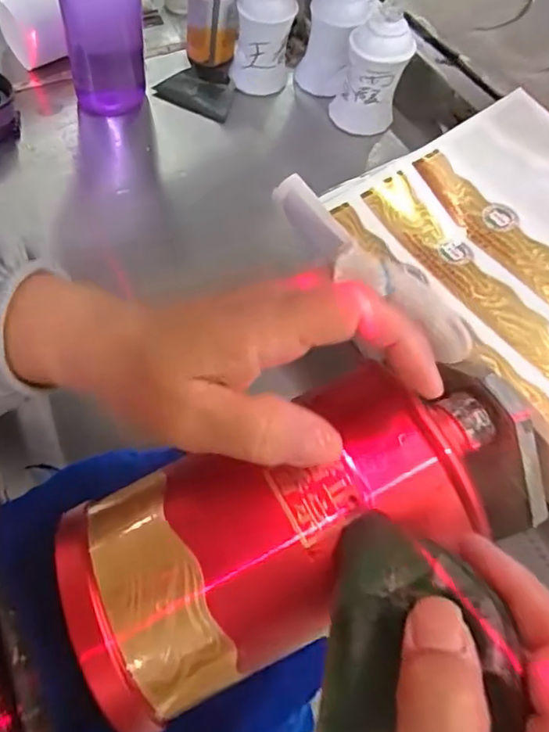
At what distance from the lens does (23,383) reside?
25.7cm

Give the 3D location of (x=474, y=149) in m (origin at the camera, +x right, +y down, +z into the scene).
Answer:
(0.152, -0.173, 0.439)

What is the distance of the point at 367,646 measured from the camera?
22.4cm

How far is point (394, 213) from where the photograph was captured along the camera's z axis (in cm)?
40.6

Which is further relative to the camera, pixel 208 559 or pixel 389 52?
pixel 389 52

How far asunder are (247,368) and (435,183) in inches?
11.18

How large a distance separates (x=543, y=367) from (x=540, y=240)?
103 millimetres

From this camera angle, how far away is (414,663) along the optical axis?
0.199 meters

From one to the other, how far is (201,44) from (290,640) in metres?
0.508

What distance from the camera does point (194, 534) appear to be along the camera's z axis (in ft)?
0.797

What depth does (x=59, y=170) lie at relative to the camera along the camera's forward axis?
18.88 inches

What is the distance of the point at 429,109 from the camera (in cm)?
52.3

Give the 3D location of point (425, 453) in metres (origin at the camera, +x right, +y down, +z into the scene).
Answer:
(0.055, 0.029, 0.245)

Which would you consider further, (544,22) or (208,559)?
(544,22)

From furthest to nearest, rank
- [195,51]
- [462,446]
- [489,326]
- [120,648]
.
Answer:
[195,51]
[489,326]
[462,446]
[120,648]

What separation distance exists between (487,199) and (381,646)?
32.7 centimetres

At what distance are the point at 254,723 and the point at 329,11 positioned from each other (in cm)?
50.7

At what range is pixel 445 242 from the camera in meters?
0.410

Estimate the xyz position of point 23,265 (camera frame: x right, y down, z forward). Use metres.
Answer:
(-0.121, -0.049, 0.249)

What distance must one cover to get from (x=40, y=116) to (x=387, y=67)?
1.072 feet

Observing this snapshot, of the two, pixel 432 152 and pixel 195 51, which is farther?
pixel 195 51

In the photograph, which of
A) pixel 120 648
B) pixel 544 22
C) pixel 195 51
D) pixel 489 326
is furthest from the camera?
pixel 544 22

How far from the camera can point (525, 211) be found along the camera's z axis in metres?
0.432
